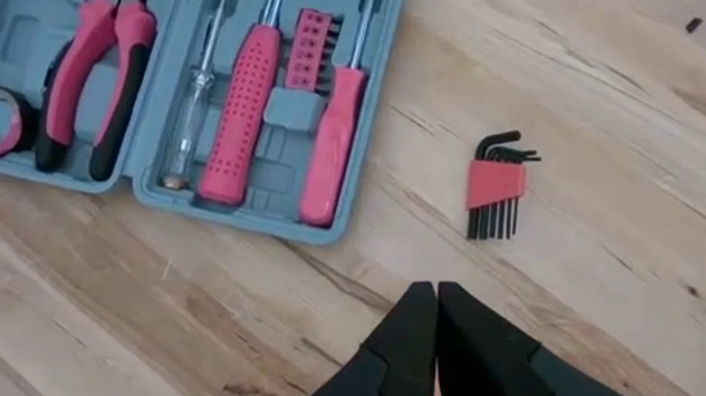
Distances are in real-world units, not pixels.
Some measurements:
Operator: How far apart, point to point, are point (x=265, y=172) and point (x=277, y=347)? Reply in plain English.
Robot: About 9.9 centimetres.
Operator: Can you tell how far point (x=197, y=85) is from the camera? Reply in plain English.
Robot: 30.1 centimetres or so.
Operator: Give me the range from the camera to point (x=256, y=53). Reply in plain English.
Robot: Approximately 29.6 centimetres.
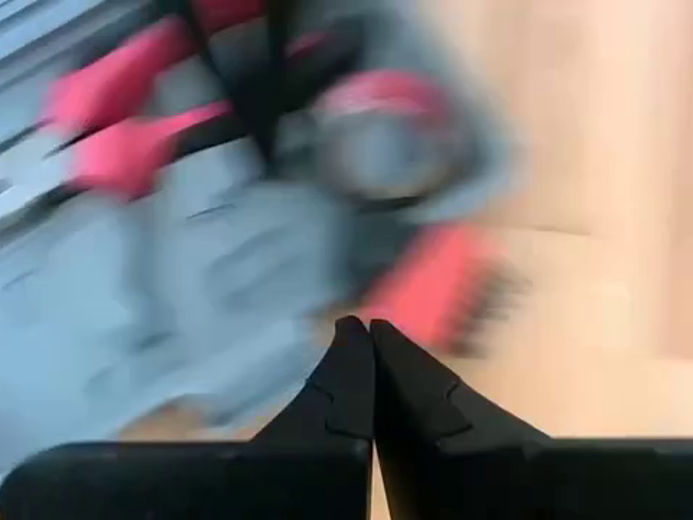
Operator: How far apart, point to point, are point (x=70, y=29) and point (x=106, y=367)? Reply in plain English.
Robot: About 12.1 centimetres.
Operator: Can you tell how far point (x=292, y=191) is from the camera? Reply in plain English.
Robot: 15.9 centimetres or so.
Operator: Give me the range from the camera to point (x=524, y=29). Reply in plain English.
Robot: Approximately 17.8 centimetres.
